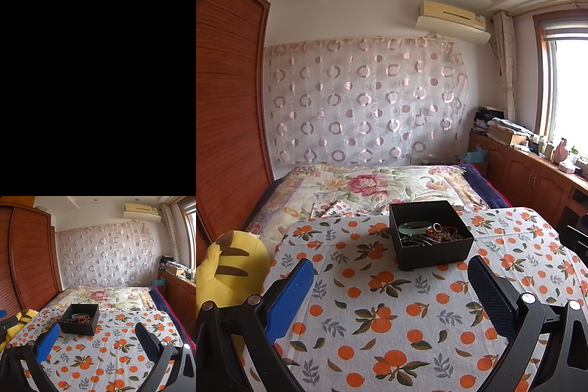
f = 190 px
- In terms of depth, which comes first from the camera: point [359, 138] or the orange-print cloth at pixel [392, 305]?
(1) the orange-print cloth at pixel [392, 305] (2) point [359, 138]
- (1)
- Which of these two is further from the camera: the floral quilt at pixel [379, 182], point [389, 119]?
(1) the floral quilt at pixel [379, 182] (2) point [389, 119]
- (2)
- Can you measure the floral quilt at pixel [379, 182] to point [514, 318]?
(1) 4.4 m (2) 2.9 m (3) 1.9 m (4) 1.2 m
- (4)
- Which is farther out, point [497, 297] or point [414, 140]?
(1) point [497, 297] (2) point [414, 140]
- (2)
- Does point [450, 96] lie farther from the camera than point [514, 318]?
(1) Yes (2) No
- (1)
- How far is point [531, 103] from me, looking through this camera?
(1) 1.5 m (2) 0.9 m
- (1)
